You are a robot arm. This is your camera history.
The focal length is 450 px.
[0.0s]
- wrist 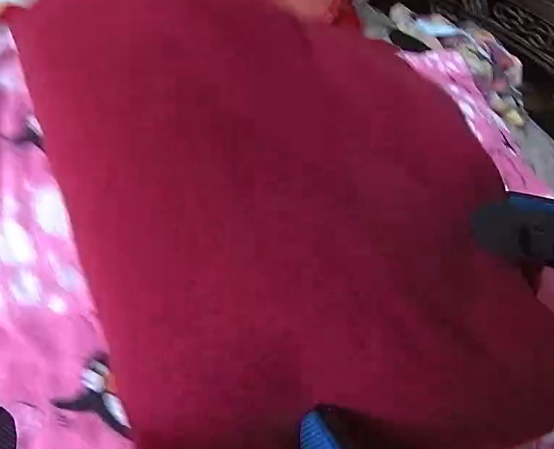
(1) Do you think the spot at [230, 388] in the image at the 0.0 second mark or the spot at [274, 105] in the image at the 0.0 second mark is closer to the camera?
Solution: the spot at [230, 388] in the image at the 0.0 second mark
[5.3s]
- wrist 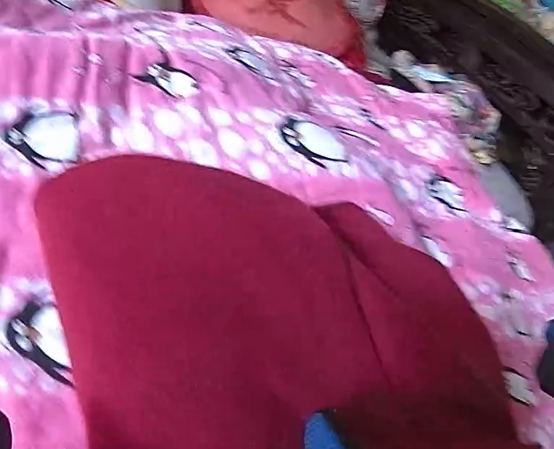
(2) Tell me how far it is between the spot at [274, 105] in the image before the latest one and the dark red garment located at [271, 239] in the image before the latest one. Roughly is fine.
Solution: ~5 cm
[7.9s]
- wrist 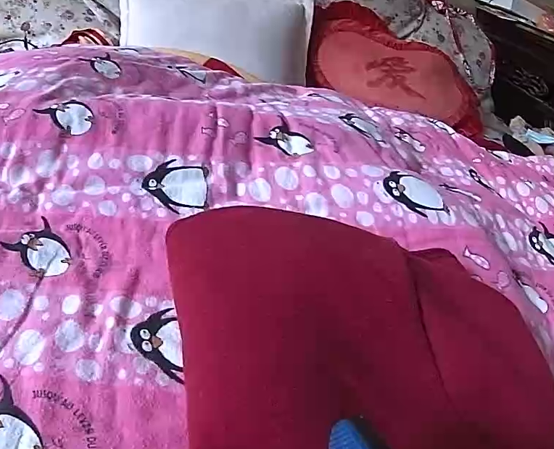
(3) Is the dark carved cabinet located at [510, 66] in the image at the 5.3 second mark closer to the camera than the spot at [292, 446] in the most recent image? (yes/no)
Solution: no
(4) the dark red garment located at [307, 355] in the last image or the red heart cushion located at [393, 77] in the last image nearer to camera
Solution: the dark red garment
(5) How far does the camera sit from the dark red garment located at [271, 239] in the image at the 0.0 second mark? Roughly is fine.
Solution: ~13 cm
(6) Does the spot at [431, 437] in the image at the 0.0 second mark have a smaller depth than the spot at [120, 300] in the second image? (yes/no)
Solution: yes
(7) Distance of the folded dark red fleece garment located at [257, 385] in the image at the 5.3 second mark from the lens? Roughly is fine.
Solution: ~15 cm
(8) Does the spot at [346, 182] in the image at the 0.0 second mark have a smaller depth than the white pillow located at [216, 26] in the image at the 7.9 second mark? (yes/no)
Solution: yes
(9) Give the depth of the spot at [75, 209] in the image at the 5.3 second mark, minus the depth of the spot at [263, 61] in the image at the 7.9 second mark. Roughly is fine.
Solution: -65 cm
